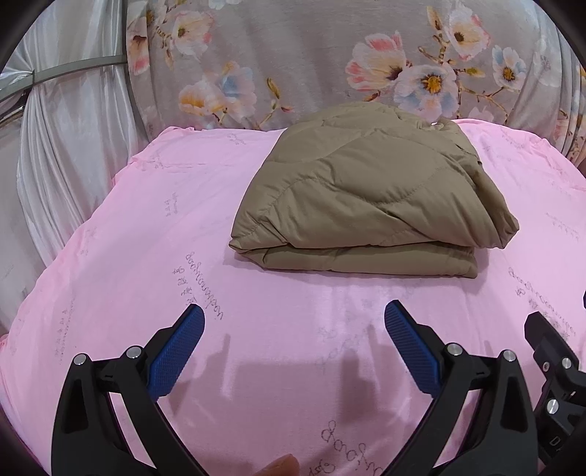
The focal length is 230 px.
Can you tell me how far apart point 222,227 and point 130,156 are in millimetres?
532

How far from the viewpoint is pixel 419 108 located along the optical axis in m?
0.51

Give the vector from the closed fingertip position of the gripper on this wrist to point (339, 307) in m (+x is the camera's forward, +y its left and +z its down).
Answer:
(0.030, -0.035, 0.017)

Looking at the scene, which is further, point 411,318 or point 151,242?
point 151,242

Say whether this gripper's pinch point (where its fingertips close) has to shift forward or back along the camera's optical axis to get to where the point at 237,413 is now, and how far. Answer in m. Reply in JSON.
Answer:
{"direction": "back", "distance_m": 0.027}

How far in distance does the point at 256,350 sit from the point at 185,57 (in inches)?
30.04

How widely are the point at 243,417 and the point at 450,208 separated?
0.19 meters

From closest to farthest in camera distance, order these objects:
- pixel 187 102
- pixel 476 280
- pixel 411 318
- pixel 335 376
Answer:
pixel 411 318 → pixel 335 376 → pixel 476 280 → pixel 187 102

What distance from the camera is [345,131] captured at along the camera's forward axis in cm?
21.3

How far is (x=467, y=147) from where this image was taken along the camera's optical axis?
0.18 metres

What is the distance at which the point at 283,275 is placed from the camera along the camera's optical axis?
19.6cm

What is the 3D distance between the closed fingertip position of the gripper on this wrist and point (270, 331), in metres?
0.04

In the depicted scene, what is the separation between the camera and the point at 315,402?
0.348 feet

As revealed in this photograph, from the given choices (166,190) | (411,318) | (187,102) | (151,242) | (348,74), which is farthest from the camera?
(187,102)

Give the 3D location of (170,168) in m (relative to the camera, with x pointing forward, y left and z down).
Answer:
(0.458, 0.287, -0.163)

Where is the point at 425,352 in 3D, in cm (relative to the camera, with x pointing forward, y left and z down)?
(6.7, -5.1, 4.4)

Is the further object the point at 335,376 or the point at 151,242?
the point at 151,242

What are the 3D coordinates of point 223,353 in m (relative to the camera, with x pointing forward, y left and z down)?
(0.141, 0.049, 0.083)

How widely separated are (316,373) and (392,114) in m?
0.32

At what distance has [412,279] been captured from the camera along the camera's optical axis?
0.548 ft

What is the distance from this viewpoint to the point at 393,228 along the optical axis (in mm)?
147

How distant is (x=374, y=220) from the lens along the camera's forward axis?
5.85 inches

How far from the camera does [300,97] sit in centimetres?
55.3

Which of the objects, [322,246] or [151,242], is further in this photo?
[151,242]

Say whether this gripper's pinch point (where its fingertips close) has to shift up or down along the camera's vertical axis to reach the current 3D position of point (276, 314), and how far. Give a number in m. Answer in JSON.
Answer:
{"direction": "down", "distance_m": 0.023}

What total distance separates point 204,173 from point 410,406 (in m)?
0.49

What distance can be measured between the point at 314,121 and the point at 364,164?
14.5cm
